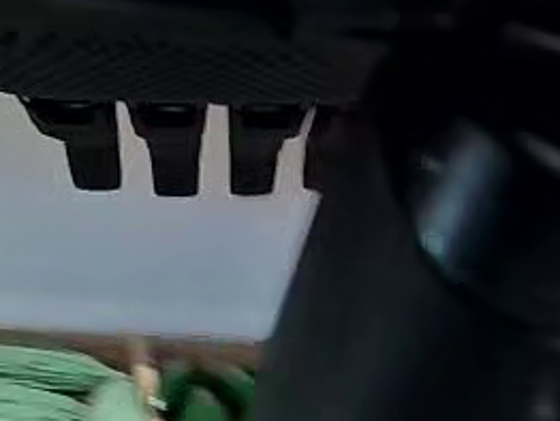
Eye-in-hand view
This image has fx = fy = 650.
Pixel (39, 80) is how far from the camera? -> 8.2 cm
how far away is pixel (296, 362) from the camera in this shot -> 6.8 cm
Estimate depth: pixel (338, 377). -> 6.3 cm
What's the distance from my viewpoint to pixel (48, 65)? -> 7.6 cm
I'd like to know which is nearer the camera: pixel (315, 340) or pixel (86, 150). -> Pixel (315, 340)
Estimate, in the real 3D scene, the distance from pixel (338, 377) to pixel (86, 150). -> 10.1 cm
